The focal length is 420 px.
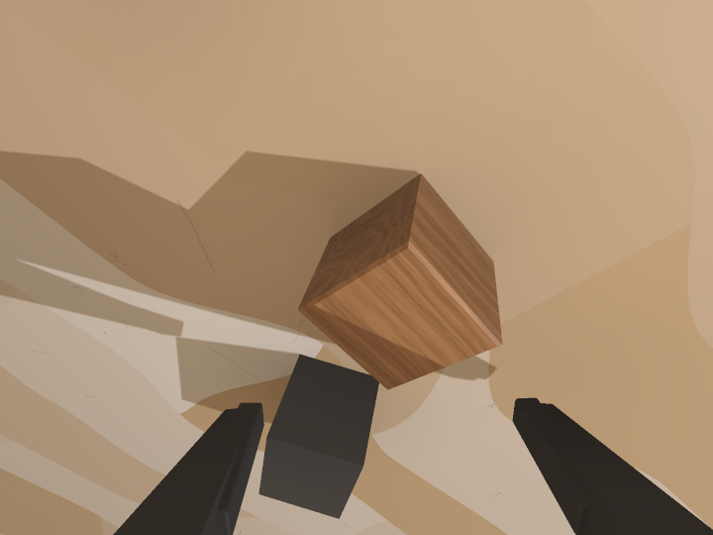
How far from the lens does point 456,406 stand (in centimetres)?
14.1

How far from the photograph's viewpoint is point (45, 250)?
135 mm

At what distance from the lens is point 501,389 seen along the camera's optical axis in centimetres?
13.2

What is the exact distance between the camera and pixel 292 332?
0.135 m

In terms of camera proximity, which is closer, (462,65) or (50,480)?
(462,65)

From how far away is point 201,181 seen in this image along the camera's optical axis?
10.7cm

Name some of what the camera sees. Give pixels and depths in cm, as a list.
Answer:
- block [319,437]: 12.0 cm
- cube [405,288]: 7.7 cm

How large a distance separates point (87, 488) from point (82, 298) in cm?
18.1

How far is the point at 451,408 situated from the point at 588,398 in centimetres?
4.2

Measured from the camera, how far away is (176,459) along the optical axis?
208mm

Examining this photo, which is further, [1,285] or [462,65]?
[1,285]

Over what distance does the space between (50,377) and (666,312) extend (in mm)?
229

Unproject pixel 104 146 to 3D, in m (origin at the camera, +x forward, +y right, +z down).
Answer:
(0.107, -0.064, -0.031)

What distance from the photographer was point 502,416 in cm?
14.0

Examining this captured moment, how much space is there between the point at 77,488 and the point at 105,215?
230 millimetres

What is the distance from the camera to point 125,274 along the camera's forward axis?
0.134 metres

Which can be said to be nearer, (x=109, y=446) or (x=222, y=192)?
(x=222, y=192)

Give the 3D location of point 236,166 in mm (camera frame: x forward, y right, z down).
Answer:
(103, -30, -25)
